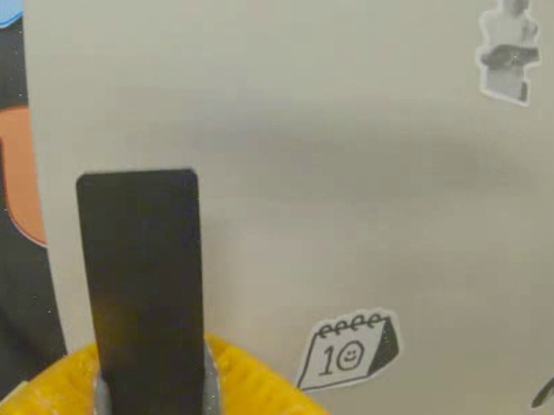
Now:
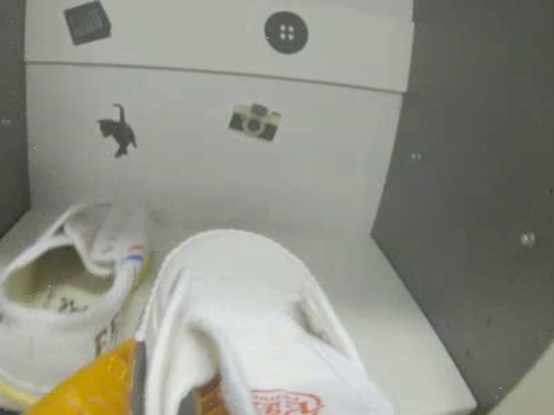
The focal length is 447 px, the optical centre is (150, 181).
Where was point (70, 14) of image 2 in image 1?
hidden
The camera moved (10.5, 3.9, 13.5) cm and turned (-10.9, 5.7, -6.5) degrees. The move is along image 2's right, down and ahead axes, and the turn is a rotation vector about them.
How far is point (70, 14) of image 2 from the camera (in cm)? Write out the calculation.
Match in image 1: hidden, so can't triangulate
Estimated depth ≈ 35.1 cm
